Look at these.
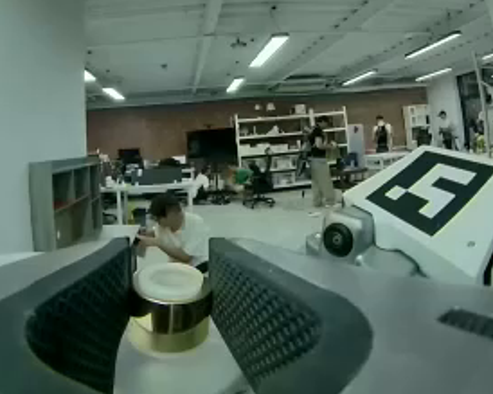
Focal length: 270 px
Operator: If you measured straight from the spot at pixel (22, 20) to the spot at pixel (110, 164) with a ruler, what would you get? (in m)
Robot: 4.06 m
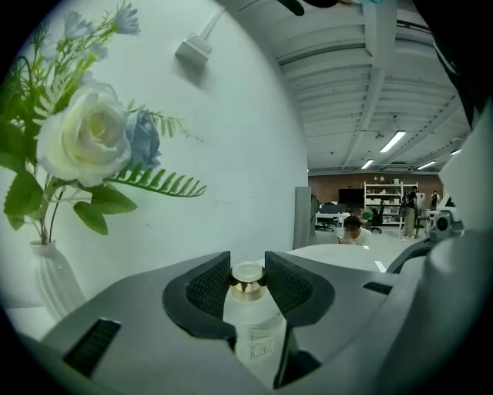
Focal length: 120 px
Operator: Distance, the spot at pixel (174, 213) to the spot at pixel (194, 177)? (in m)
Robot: 0.09 m
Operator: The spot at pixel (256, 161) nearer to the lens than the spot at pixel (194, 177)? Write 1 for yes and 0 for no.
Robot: 0
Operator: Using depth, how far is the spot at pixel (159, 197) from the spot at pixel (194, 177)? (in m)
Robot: 0.09 m
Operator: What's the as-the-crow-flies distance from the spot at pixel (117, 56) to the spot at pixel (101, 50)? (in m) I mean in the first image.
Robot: 0.34 m
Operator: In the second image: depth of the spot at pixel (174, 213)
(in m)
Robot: 0.21 m
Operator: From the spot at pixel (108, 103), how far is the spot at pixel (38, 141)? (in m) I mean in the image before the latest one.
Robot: 3.63 m
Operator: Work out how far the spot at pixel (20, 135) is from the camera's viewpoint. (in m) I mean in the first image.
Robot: 1.12 m
